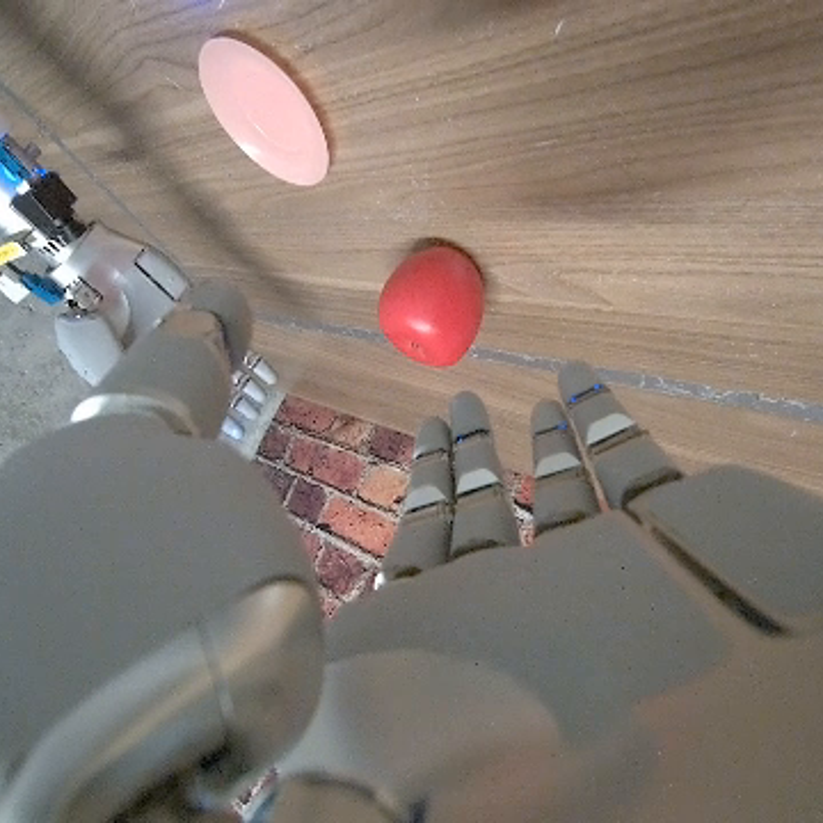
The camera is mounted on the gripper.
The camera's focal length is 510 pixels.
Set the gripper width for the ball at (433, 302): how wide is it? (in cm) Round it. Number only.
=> 7
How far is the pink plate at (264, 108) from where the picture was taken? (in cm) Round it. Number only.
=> 34
